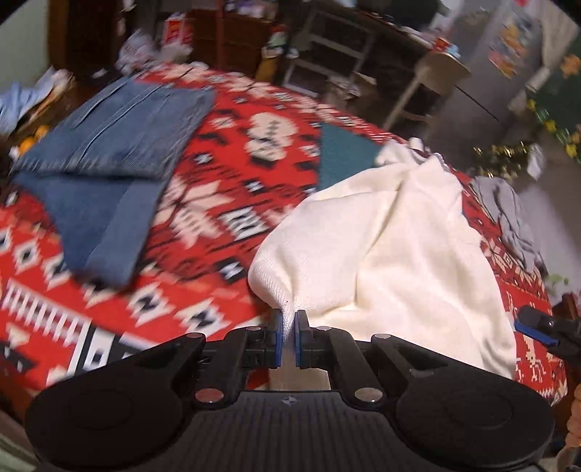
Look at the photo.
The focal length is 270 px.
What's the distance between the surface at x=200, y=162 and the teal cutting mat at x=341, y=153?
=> 209 millimetres
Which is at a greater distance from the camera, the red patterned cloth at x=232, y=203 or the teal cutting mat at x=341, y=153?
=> the teal cutting mat
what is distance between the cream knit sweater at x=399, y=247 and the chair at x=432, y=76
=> 1003 millimetres
